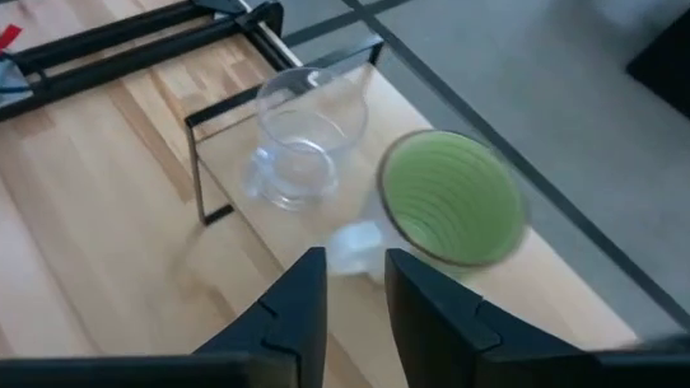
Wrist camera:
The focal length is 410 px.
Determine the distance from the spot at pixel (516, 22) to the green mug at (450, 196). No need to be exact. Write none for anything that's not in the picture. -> ~239 cm
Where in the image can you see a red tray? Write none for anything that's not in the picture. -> none
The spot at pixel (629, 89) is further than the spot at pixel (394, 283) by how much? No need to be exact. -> ~212 cm
